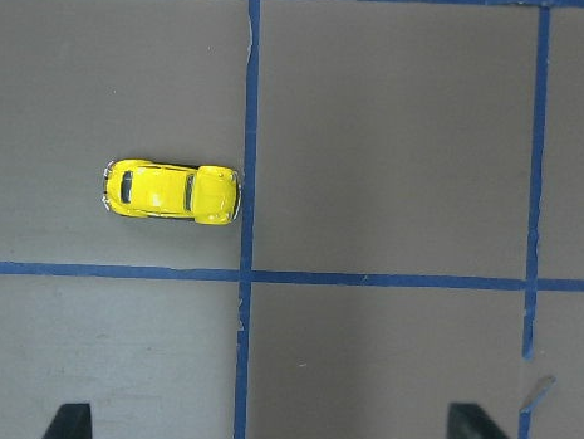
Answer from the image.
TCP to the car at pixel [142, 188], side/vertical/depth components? 7 centimeters to the left, 4 centimeters up, 31 centimeters forward
